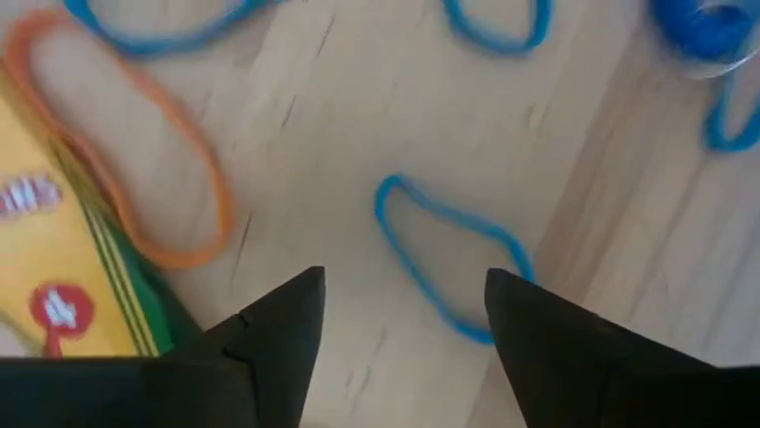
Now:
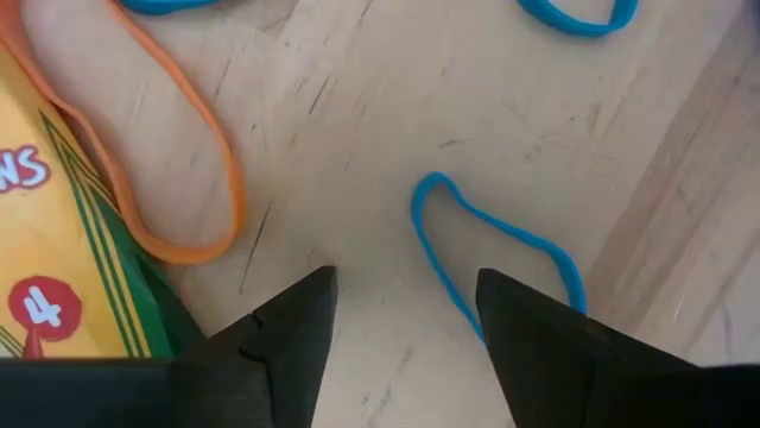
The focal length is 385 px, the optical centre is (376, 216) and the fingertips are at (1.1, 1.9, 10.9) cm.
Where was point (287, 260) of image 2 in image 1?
[271, 260]
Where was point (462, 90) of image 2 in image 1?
[411, 103]
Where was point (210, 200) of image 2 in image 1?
[201, 210]
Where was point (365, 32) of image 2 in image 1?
[322, 60]
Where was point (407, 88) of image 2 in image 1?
[364, 103]
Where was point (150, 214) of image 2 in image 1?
[147, 224]
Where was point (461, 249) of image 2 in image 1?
[420, 239]
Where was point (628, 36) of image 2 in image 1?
[546, 50]
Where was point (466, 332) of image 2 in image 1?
[434, 315]
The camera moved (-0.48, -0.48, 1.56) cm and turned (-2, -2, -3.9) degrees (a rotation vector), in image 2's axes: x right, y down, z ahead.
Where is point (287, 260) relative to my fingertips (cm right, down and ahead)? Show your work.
Same point in image 1: (271, 260)
Lens distortion: small
Without the rotation = (271, 260) rotated by (2, 2, 3.9) degrees = (283, 239)
Disparity in y = 239 - 260 = -21 px
Pixels from centre = 239 - 216 = 23 px
Depth = (focal length × move down - pixels from centre × move ahead) / disparity = (385 × (-0.48) - 23 × 1.56) / (-21) = (-184.8 - 35.88) / (-21) = -220.68 / (-21) = 10.5 cm
Right of the camera = (x - centre x) × depth / focal length = (287 - 376) × 10.5 / 385 = -2.4 cm
Down from the camera = (y - centre y) × depth / focal length = (260 - 216) × 10.5 / 385 = 1.2 cm
Offset = (right, down, depth) - fingertips = (-2.4, 1.2, 10.5) - (1.1, 1.9, 10.9) = (-3.5, -0.7, -0.4) cm
Between the fingers? maybe
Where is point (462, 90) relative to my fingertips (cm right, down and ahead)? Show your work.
Same point in image 1: (411, 103)
Lens distortion: small
Without the rotation = (411, 103) rotated by (2, 2, 3.9) degrees = (433, 91)
Disparity in x = 433 - 462 = -29 px
Pixels from centre = 433 - 376 = 57 px
Depth = (focal length × move right - pixels from centre × move ahead) / disparity = (385 × (-0.48) - 57 × 1.56) / (-29) = (-184.8 - 88.92) / (-29) = -273.72 / (-29) = 9.4 cm
Right of the camera = (x - centre x) × depth / focal length = (462 - 376) × 9.4 / 385 = 2.1 cm
Down from the camera = (y - centre y) × depth / focal length = (90 - 216) × 9.4 / 385 = -3.1 cm
Offset = (right, down, depth) - fingertips = (2.1, -3.1, 9.4) - (1.1, 1.9, 10.9) = (1.0, -5.0, -1.5) cm
Between the fingers? no
